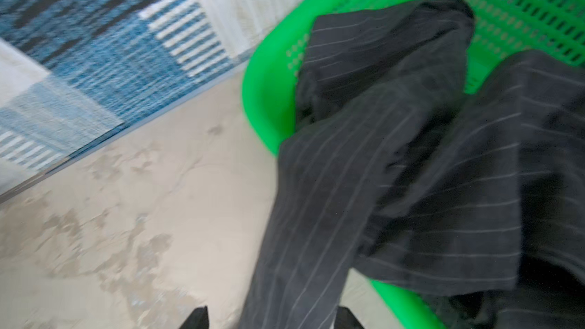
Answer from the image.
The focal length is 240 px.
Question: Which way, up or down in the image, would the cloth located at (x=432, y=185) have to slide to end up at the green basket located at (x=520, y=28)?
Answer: Up.

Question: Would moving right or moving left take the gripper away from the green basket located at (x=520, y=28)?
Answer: Left.

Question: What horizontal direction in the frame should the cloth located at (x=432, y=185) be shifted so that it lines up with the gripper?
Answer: Left.

